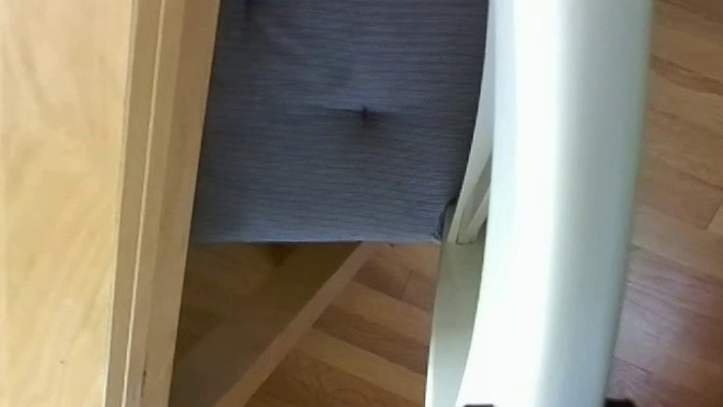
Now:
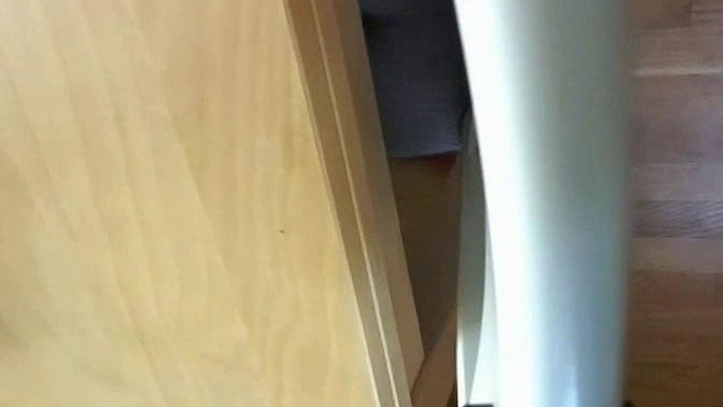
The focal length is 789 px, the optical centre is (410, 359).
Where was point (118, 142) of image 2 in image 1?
out of view
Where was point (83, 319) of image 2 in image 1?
out of view
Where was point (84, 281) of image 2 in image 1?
out of view
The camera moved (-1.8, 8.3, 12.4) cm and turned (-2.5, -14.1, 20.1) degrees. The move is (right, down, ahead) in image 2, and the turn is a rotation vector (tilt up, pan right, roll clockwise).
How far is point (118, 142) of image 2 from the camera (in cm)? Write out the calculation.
Match in image 1: out of view, so can't triangulate
Estimated depth ≈ 33.1 cm
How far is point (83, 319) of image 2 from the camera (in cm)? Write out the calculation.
Match in image 1: out of view, so can't triangulate
Estimated depth ≈ 41.3 cm
